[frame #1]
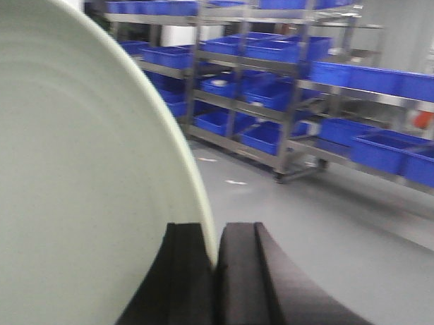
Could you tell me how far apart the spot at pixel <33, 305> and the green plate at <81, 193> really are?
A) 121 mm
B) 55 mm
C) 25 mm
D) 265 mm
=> B) 55 mm
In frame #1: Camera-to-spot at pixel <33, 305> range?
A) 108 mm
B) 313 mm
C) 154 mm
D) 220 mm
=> C) 154 mm
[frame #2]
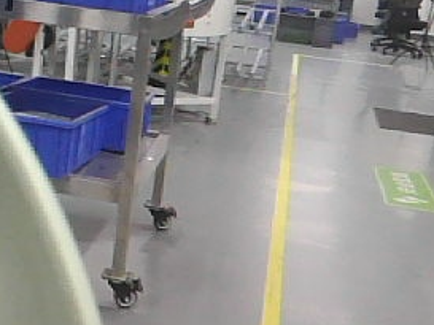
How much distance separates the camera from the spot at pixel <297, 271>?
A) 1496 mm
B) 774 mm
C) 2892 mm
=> C) 2892 mm
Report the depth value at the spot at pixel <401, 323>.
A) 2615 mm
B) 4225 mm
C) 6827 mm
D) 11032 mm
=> A) 2615 mm
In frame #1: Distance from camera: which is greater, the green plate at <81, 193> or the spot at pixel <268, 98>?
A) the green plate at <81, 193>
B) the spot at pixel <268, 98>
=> B) the spot at pixel <268, 98>
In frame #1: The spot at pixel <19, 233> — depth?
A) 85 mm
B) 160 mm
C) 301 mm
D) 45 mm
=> B) 160 mm
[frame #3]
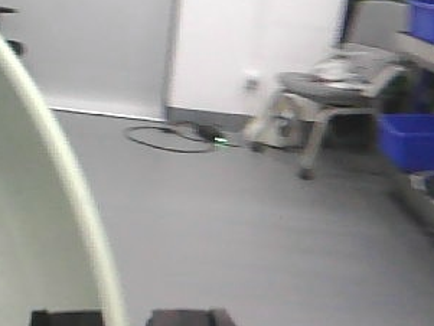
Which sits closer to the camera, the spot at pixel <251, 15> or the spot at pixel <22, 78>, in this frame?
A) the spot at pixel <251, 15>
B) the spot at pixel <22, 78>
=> B) the spot at pixel <22, 78>
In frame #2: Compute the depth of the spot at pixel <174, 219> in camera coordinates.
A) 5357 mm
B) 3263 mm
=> B) 3263 mm
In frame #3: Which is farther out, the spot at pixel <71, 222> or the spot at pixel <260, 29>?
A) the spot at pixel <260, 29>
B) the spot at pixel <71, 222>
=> A) the spot at pixel <260, 29>
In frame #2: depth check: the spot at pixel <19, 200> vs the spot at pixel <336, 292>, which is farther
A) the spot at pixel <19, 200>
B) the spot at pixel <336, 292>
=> B) the spot at pixel <336, 292>
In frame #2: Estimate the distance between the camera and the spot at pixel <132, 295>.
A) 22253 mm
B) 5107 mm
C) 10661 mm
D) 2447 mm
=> D) 2447 mm
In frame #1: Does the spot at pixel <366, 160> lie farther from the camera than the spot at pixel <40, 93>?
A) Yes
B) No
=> A) Yes
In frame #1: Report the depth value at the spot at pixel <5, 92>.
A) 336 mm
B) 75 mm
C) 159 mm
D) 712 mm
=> C) 159 mm
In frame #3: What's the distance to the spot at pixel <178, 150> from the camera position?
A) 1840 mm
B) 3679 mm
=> B) 3679 mm
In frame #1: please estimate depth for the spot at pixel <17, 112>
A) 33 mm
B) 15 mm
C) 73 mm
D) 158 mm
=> D) 158 mm
